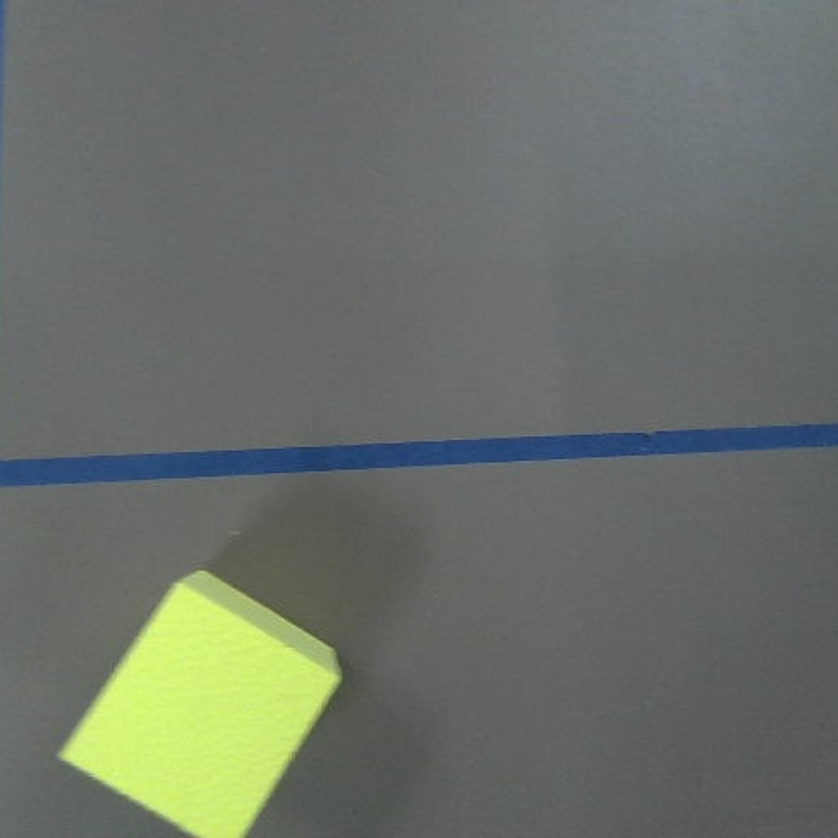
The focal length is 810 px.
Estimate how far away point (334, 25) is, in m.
0.339
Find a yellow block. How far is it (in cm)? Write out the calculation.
Location: (206, 707)
Opposite edges: (124, 658), (289, 760)
Size in pixels = √((289 - 124)² + (760 - 658)²) = 194 px
Actual size ≈ 5.9 cm
Distance = focal length × actual size / size in pixels = 810 × 5.9 / 194 = 24.6 cm
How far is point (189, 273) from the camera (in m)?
0.322
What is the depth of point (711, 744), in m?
0.333
